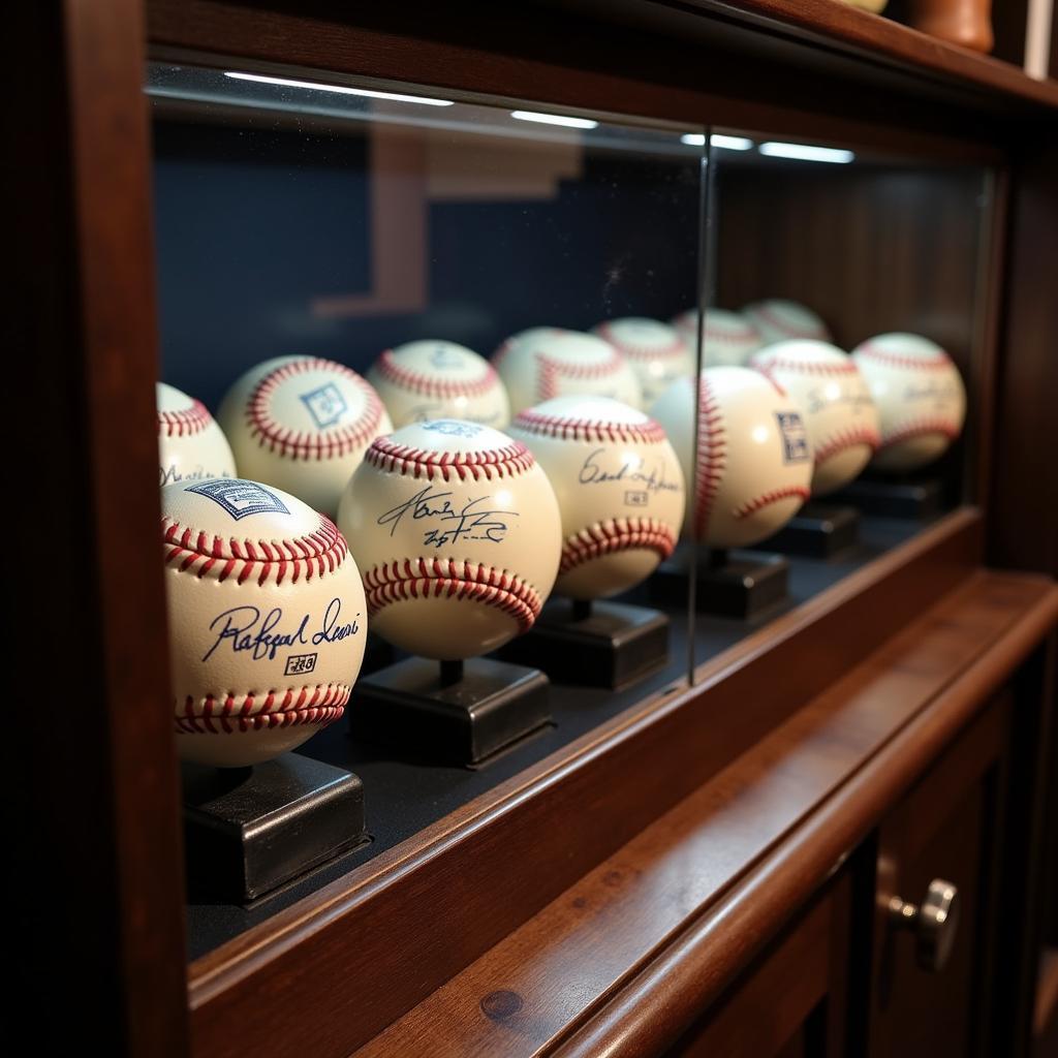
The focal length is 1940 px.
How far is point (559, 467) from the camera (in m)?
0.664
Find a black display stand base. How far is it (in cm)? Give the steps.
Pixel: (450, 707)
Edges: (349, 711), (548, 703)
Size in pixels = √((548 - 349)² + (711 - 703)²) = 199 px
Real size ≈ 6.4 cm
Distance = focal length × real size / size in pixels = 1940 × 6.4 / 199 = 62.4 cm
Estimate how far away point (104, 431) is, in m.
0.411
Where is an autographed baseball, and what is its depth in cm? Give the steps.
Pixel: (255, 620)
Edges: (243, 480), (266, 759)
Size in pixels = √((266 - 243)² + (759 - 480)²) = 280 px
Real size ≈ 7.5 cm
Distance = focal length × real size / size in pixels = 1940 × 7.5 / 280 = 52.0 cm
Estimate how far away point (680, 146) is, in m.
0.664
